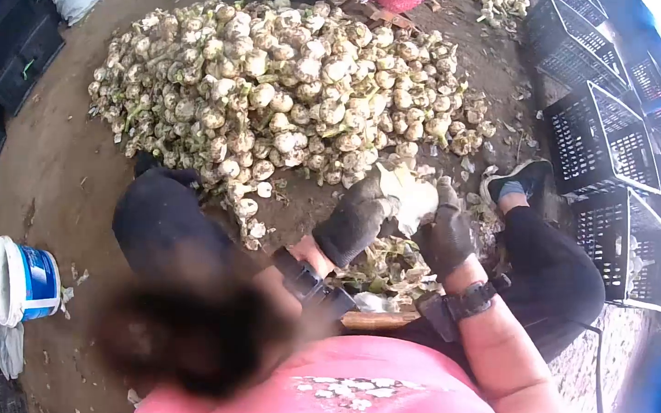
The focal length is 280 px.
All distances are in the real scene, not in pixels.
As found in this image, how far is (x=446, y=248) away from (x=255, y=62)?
516 millimetres

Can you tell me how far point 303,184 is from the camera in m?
0.679

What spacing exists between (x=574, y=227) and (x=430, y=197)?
63.9 cm

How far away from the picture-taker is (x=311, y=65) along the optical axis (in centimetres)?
53.8

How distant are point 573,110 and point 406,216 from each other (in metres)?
0.727

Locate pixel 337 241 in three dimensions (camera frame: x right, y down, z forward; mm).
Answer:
(8, 39, 317)

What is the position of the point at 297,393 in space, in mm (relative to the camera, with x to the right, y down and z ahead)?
(-30, 141, 181)

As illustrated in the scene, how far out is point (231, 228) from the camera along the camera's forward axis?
0.649 meters

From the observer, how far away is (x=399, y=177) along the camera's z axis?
32.9 centimetres

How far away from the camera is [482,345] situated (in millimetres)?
283

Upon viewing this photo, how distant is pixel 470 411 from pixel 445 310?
170 mm

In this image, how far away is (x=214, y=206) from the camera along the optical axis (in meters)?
0.666

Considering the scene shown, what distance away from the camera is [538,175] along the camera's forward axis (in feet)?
2.108

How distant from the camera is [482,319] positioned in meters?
0.287

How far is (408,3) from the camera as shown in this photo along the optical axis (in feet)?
1.933

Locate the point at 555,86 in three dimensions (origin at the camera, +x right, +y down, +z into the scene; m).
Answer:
(0.814, -0.476, 0.740)
